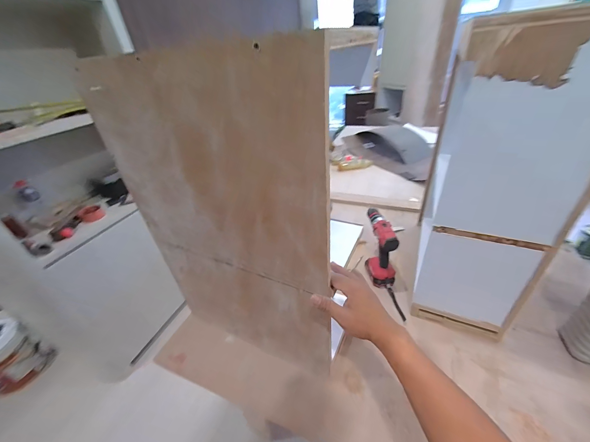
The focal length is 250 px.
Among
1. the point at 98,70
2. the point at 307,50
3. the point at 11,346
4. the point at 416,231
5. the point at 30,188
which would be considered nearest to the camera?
the point at 307,50

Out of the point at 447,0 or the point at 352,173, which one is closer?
the point at 352,173

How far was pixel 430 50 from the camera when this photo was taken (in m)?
2.239

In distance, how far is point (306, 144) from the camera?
12.03 inches

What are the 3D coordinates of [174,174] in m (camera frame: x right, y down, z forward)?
(-0.223, -0.087, 0.468)

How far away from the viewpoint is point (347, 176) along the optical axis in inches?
55.07

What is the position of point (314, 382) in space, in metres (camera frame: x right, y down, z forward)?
(0.047, 0.399, 0.623)

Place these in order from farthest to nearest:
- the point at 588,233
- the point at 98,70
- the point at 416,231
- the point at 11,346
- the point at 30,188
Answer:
the point at 588,233 → the point at 11,346 → the point at 30,188 → the point at 416,231 → the point at 98,70

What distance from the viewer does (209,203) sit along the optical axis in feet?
1.530

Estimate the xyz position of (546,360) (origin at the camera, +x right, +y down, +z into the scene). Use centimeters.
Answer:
(63.3, 35.2, 63.7)

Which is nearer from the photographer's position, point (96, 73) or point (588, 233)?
point (96, 73)

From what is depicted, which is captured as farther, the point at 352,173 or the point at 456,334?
the point at 352,173

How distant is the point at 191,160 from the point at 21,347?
204.0cm

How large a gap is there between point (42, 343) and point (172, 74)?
2.301 metres

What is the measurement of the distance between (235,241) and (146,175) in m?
0.239

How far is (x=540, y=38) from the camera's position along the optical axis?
14.50 inches

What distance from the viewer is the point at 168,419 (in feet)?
4.864

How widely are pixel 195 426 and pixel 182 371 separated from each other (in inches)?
42.87

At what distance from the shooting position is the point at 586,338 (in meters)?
0.604

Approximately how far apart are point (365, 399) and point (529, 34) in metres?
0.763

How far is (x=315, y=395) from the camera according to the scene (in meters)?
0.607

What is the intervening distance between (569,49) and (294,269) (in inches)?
20.72

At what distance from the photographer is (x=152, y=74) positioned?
350mm
